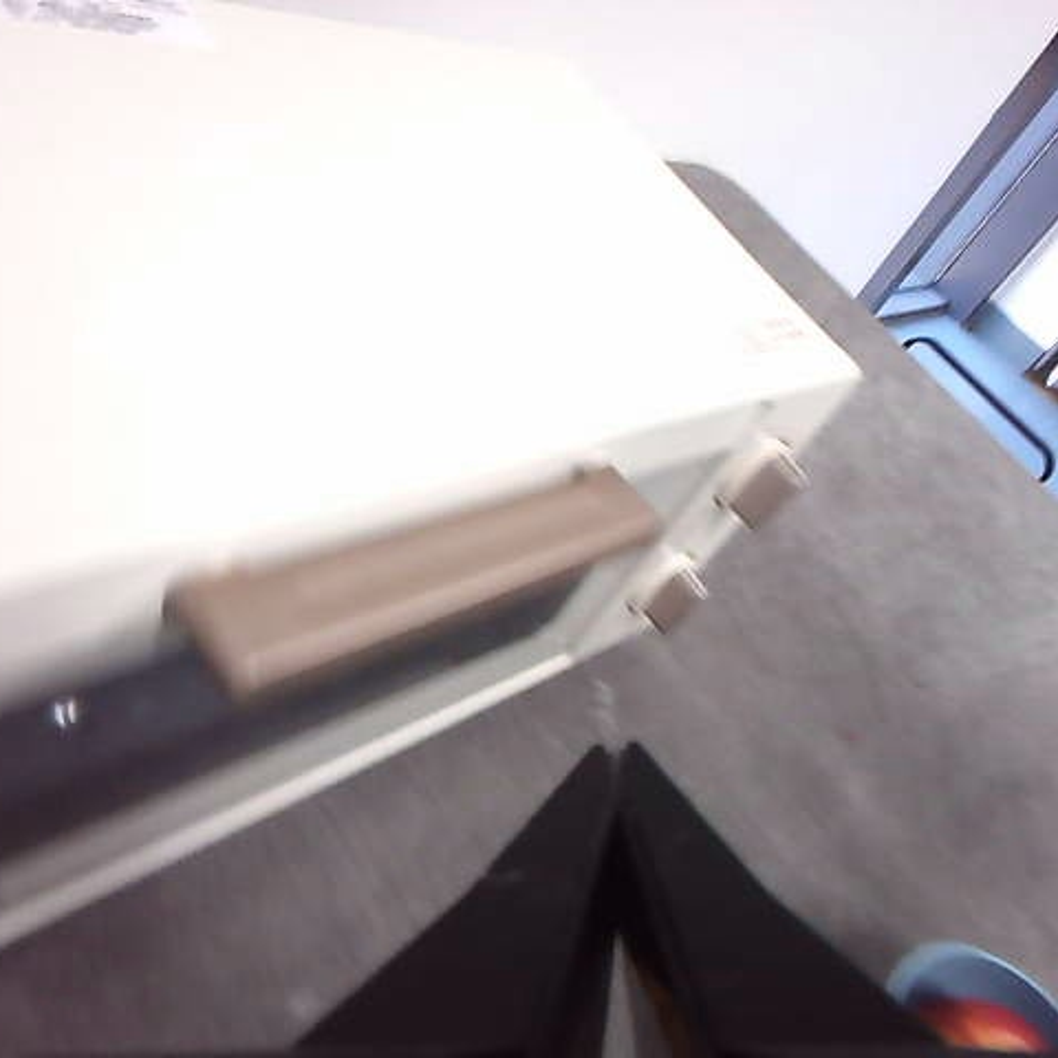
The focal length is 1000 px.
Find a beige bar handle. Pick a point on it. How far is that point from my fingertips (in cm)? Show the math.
Where the fingertips would meet: at (626, 770), depth: about 12.3 cm
Beige bar handle: at (276, 627), depth: about 20.7 cm
Forward = object depth - fingertip depth = 20.7 - 12.3 = 8.4 cm
Right of the fingertips: about -7.1 cm
Down from the fingertips: about -1.0 cm
Straight-line distance = sqrt(forward^2 + right^2 + down^2) = sqrt(8.4^2 + (-7.1)^2 + (-1.0)^2) = 11.0 cm
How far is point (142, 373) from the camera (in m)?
0.214
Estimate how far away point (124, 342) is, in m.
0.217
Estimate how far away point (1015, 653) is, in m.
0.716
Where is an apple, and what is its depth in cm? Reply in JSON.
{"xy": [966, 1023], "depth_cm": 39.7}
